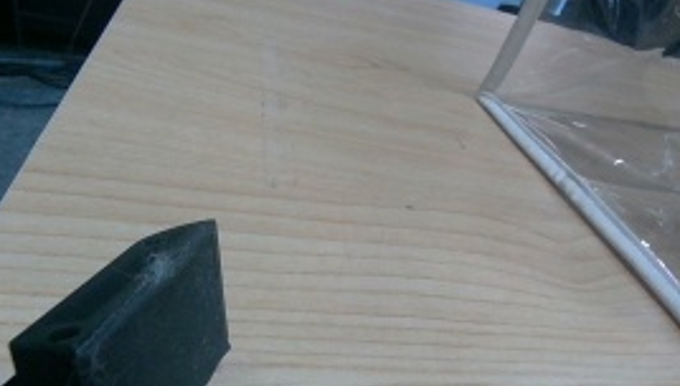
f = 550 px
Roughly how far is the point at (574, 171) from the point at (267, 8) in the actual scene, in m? approx. 0.224 metres
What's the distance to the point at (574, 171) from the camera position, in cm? approx. 28.2 centimetres
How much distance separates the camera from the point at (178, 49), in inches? approx. 11.7 inches
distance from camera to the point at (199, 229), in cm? approx. 9.7 centimetres
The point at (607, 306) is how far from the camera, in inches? approx. 7.7 inches
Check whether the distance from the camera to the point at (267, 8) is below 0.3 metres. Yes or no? no
